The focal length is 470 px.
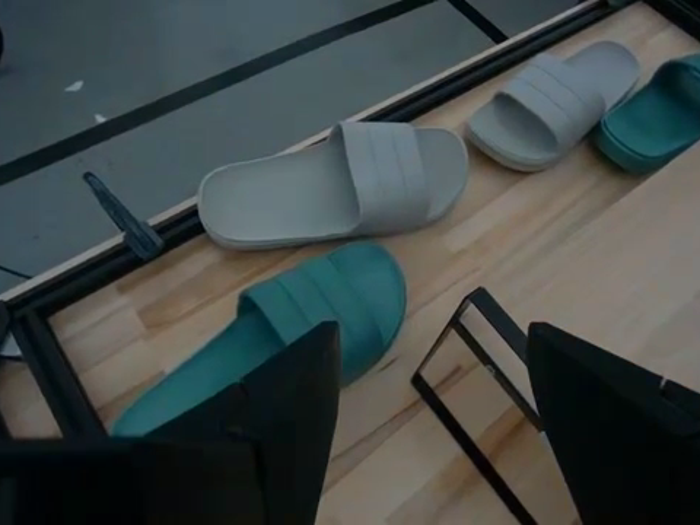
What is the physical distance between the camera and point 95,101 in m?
1.707

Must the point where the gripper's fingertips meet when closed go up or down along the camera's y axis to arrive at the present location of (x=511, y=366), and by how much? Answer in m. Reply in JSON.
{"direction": "down", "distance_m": 0.035}

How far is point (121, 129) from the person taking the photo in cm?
165.4

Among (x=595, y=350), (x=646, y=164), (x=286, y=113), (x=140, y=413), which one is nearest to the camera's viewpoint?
(x=595, y=350)

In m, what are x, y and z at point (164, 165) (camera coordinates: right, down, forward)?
(-0.599, -0.315, 1.592)

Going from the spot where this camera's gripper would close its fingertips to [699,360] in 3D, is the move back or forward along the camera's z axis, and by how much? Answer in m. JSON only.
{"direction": "forward", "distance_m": 0.155}

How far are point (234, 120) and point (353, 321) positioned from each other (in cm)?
147.4

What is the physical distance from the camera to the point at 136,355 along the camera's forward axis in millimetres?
410

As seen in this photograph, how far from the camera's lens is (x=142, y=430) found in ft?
1.146

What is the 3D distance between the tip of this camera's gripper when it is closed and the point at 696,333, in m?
0.255

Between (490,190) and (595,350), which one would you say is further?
(490,190)

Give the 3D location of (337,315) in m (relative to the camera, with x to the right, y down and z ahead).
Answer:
(-0.009, 0.042, 0.371)

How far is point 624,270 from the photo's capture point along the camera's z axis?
290 mm

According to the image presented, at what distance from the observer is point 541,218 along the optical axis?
1.581 ft

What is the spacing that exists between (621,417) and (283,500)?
0.051 metres

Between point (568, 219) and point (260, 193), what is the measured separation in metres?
0.315

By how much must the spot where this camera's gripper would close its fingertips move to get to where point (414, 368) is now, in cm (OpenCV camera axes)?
(3.7, 7.2, 30.0)

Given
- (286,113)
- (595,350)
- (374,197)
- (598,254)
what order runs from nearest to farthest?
(595,350)
(598,254)
(374,197)
(286,113)

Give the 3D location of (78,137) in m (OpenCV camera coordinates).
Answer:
(-0.890, -0.411, 1.632)

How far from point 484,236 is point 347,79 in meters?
1.484

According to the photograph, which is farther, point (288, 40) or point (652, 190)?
point (288, 40)

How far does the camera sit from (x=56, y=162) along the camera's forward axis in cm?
158.6

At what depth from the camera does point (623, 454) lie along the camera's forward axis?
0.066 metres

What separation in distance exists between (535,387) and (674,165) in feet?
1.065

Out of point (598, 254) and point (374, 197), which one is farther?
point (374, 197)

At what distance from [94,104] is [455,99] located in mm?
1563

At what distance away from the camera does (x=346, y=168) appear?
433 mm
